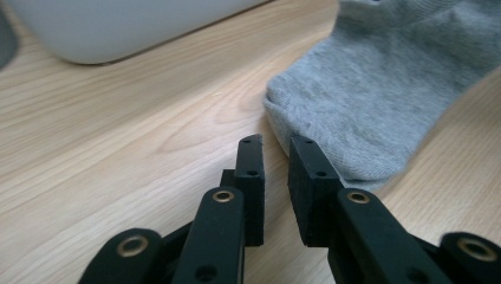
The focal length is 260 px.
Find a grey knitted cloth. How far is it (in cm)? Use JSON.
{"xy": [362, 96], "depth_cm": 13.5}
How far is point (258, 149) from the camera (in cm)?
8.8
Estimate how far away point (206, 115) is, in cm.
13.1
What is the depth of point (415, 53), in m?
0.14
